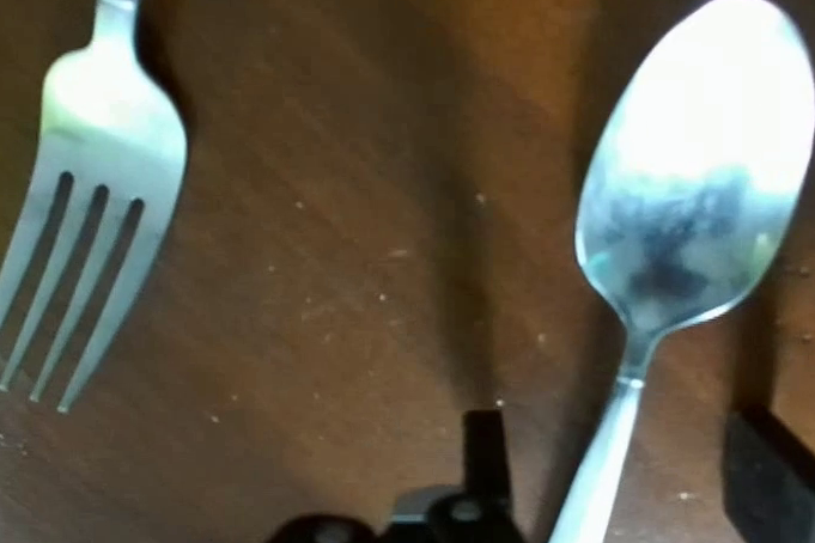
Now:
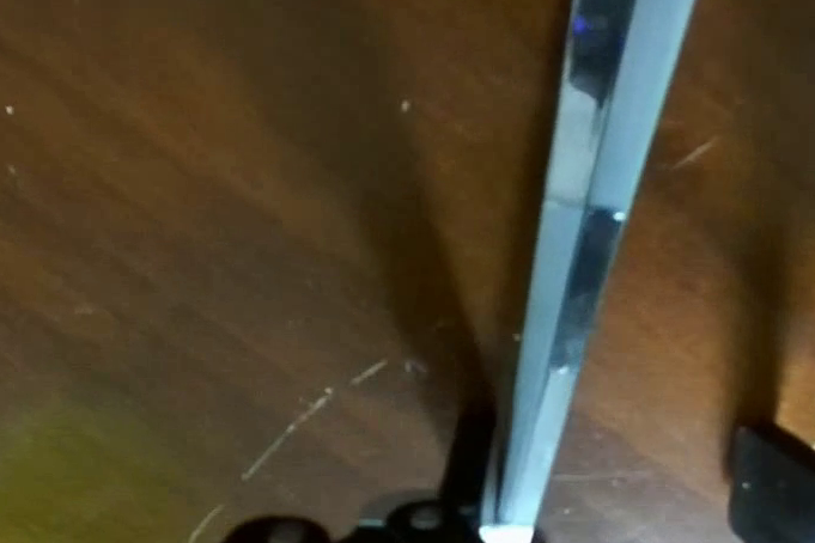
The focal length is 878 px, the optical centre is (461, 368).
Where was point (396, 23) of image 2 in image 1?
out of view
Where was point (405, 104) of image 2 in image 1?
out of view
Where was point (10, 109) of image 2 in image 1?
out of view
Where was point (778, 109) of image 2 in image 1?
out of view
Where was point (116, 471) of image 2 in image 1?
out of view
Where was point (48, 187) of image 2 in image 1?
out of view
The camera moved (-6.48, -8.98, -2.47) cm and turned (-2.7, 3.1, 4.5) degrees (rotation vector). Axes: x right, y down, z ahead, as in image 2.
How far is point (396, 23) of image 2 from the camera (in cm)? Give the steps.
Match in image 1: out of view, so can't triangulate
Depth by eye ≈ 13.4 cm
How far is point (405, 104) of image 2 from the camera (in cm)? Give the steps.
Match in image 1: out of view, so can't triangulate
Depth by eye ≈ 13.9 cm
